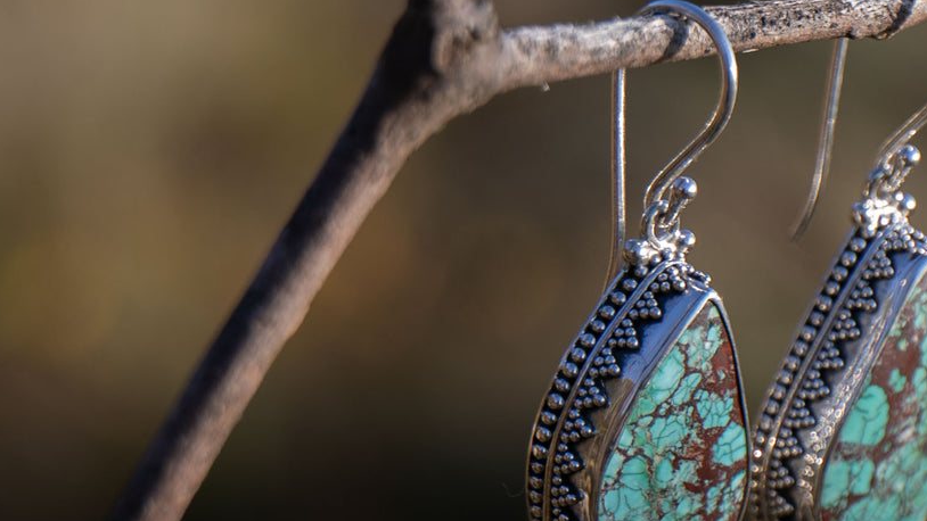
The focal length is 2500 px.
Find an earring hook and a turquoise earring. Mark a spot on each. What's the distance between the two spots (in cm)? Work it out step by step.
Earring hook: pixel (675, 170), depth ≈ 18.5 cm
Turquoise earring: pixel (644, 410), depth ≈ 18.0 cm
Offset across the image ≈ 1.8 cm
Depth offset = 18.5 − 18.0 = 0.5 cm
Total distance = √(offset across the image² + depth offset²) = √(1.8² + 0.5²) = 1.9 cm
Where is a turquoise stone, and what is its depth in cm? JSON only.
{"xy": [675, 476], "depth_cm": 18.4}
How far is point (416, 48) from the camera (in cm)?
13.7
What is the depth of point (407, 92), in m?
0.138
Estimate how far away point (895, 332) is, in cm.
19.3
